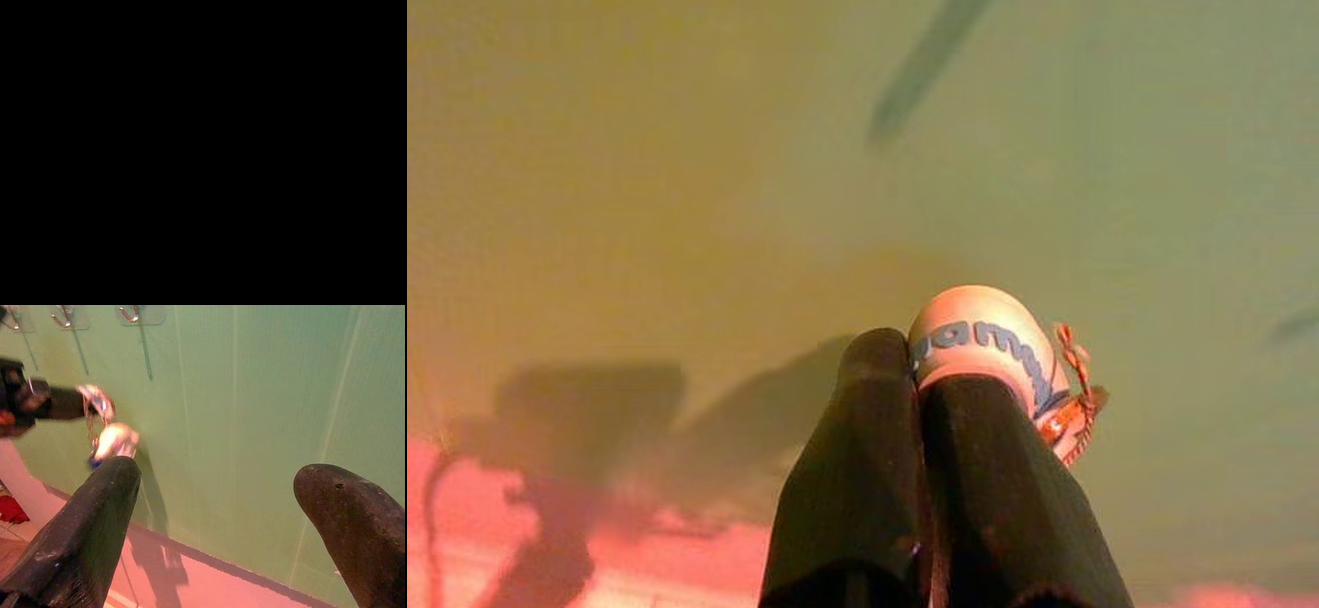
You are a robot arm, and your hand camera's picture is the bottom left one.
<question>distance from camera to the spot at pixel x=266, y=433 in mm? Tell me briefly.</question>
<answer>Looks like 219mm.</answer>
<question>Depth to the green wall panel near x=253, y=418, please. (in mm) Tell me briefly.</question>
<answer>Depth: 218mm.</answer>
<question>What depth would a depth sensor at the camera report for the spot at pixel x=308, y=588 in mm? Tell me briefly.</question>
<answer>Estimated at 290mm.</answer>
<question>the spot at pixel x=298, y=406 or the spot at pixel x=244, y=441 nearer to camera
Answer in a sentence.</question>
<answer>The spot at pixel x=298, y=406 is in front.</answer>
<question>From the camera's point of view, which is nearer: the spot at pixel x=287, y=445 or the spot at pixel x=231, y=466? Answer in a sentence.</question>
<answer>The closer one is the spot at pixel x=287, y=445.</answer>
